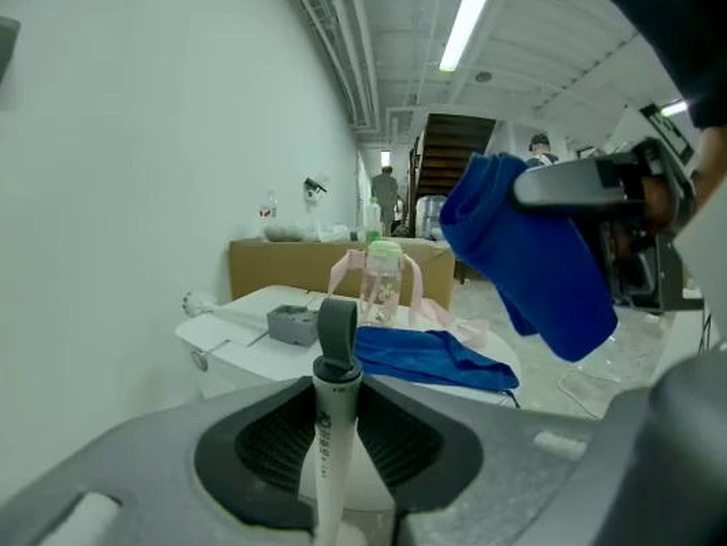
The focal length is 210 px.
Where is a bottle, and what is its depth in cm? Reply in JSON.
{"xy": [384, 266], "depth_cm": 38.3}
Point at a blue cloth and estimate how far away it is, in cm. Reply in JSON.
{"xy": [517, 241], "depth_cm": 10.4}
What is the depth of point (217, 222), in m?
0.705
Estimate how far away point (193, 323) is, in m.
0.397
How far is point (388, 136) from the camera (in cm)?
357.0
